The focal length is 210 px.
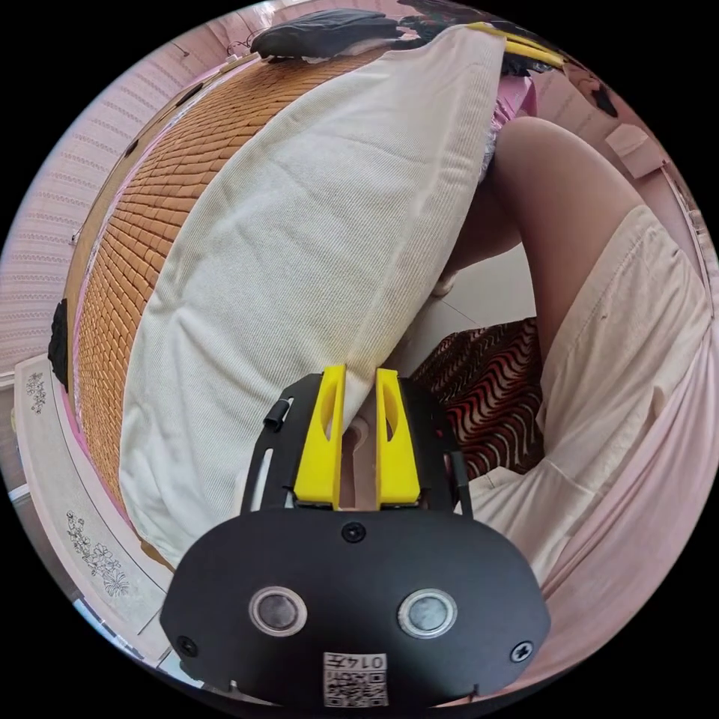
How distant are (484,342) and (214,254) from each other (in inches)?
16.30

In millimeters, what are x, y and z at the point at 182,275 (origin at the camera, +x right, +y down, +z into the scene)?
(-211, -108, 179)

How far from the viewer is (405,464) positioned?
0.070 metres

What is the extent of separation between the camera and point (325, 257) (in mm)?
151

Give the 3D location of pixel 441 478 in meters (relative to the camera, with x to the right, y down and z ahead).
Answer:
(0.027, 0.039, 0.064)

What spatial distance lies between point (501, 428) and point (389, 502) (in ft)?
0.643

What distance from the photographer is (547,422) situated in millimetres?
150

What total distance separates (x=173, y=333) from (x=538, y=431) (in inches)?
16.83

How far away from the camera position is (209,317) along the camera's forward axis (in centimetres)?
17.3

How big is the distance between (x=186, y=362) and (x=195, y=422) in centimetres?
6.5

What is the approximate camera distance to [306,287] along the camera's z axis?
0.512 ft

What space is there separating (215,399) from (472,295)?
76.5 cm

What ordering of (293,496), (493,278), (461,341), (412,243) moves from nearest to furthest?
(293,496), (412,243), (461,341), (493,278)

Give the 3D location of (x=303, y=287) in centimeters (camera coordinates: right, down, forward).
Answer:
(-4.6, -6.3, 15.6)

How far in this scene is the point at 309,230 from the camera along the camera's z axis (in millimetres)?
150

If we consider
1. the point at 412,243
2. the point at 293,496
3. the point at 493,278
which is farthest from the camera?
the point at 493,278

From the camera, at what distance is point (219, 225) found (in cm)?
16.6

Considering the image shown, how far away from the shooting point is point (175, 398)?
18.8cm

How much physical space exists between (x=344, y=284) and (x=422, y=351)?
0.572 meters

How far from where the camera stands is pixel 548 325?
0.495 ft

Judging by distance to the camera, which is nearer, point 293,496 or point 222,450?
point 293,496

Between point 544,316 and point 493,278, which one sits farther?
point 493,278

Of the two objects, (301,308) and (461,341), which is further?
(461,341)
